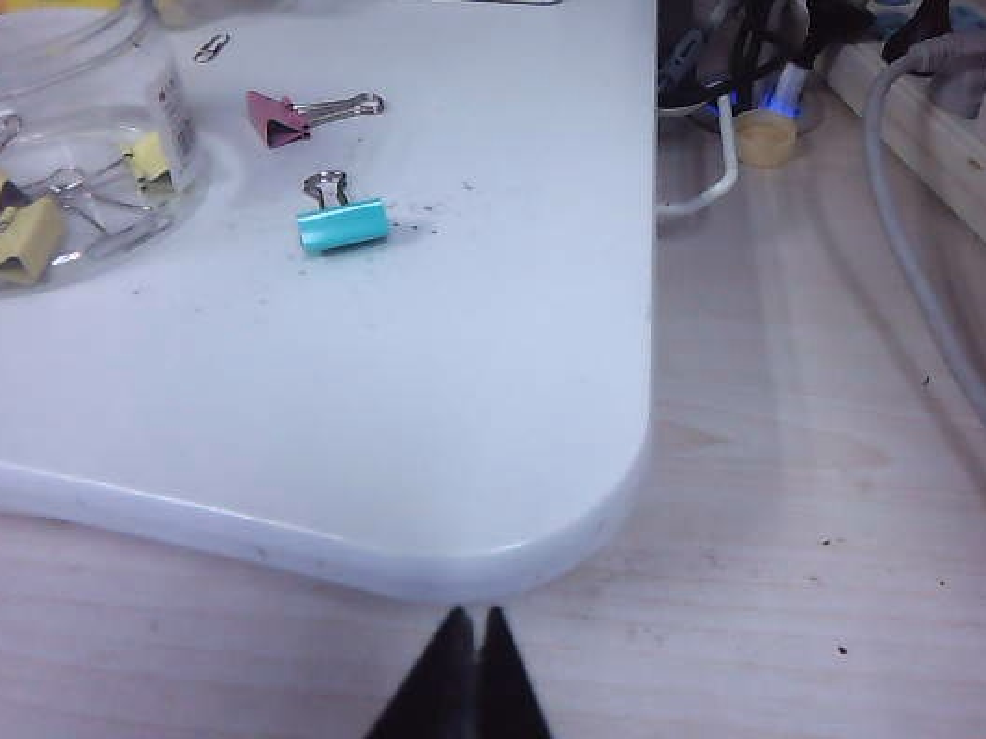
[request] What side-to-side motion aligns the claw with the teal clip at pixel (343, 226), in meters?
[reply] About 0.060 m to the left.
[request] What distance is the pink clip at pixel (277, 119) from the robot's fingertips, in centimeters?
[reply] Looks like 25.5 cm.
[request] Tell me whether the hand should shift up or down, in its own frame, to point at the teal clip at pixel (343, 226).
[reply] In the end effector's frame, the vertical direction toward the teal clip at pixel (343, 226) is down.
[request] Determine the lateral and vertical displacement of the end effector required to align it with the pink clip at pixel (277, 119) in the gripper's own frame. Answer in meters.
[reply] Aligning the claw with the pink clip at pixel (277, 119) in the tool frame takes 0.100 m to the left and 0.026 m down.
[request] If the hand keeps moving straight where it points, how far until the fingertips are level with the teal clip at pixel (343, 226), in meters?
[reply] 0.164 m or so.
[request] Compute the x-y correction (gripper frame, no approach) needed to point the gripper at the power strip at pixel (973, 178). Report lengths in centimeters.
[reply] Move 18.0 cm to the right and 6.6 cm down.
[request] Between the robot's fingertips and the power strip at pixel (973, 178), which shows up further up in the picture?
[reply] The power strip at pixel (973, 178) is further up in the picture.
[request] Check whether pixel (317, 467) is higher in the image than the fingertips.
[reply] Yes.
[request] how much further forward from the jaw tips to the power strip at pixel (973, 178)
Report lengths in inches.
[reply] It's 10.9 in.
